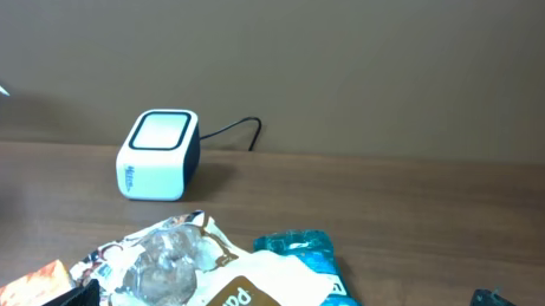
Prompt: Guess how far point [536, 99] is from the lens.
1. 31.8 cm 2. 54.2 cm
Response: 2. 54.2 cm

Prompt: From the camera's viewpoint, is point [315, 261] closer in than point [283, 67]?
1. No 2. Yes
Response: 2. Yes

Prompt: How far off is point [10, 233] from whoever took this picture?
1. 68.6 cm 2. 44.1 cm
Response: 2. 44.1 cm

Prompt: Could you estimate how far point [491, 245] is from the camera?
1. 40.5 cm 2. 21.8 cm 3. 75.1 cm 4. 139.5 cm
Response: 1. 40.5 cm

Prompt: Find the distance between point [403, 265] and the camera.
1. 37.8 cm 2. 69.5 cm
Response: 1. 37.8 cm

Prompt: What's the distance to point [458, 21] from the camera position?
1. 23.6 cm 2. 51.7 cm 3. 10.8 cm 4. 113.2 cm
Response: 2. 51.7 cm

